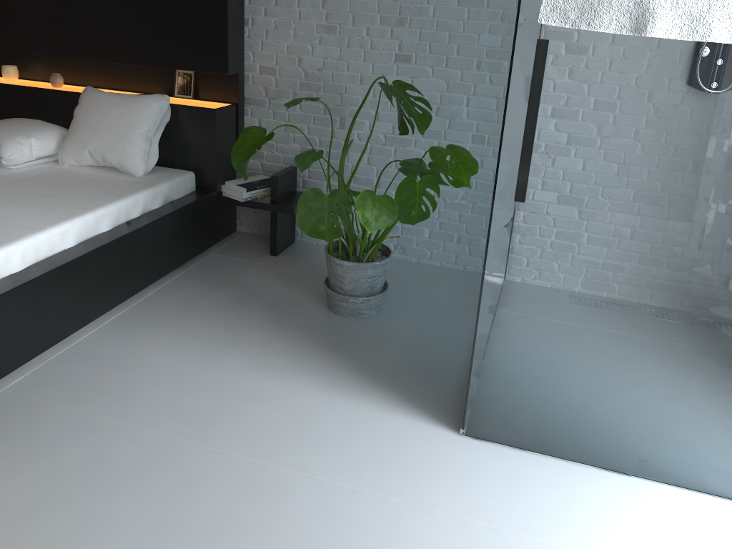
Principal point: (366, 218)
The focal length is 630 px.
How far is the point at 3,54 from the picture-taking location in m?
3.83

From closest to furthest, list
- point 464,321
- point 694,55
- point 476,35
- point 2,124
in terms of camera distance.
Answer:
point 694,55
point 464,321
point 476,35
point 2,124

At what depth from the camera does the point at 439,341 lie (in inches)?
105

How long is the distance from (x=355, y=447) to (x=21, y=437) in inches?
40.5

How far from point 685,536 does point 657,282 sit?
70cm

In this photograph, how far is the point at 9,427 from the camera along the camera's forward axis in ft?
6.51

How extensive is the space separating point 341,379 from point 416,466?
1.69 feet

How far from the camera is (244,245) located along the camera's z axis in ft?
11.7

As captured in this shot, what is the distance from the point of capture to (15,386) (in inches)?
86.2

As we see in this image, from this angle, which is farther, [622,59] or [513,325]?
[513,325]

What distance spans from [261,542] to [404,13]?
2.42 m

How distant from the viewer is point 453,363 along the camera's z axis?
2511mm

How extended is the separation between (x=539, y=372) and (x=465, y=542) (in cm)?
54

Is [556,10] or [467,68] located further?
[467,68]

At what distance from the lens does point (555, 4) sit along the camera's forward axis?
1616mm

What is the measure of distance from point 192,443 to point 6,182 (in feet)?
5.67

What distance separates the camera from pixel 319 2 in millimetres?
3232

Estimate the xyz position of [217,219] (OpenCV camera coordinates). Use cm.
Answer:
(-81, 1, 344)

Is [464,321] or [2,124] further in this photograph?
[2,124]

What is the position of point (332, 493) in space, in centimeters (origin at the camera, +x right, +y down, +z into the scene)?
(-10, 79, 180)

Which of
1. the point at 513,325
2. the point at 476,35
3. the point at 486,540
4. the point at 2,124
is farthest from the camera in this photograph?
the point at 2,124

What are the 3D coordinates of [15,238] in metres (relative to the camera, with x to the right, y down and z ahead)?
(-1.28, 0.07, 2.31)

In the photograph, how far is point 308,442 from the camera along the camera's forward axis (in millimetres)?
2009
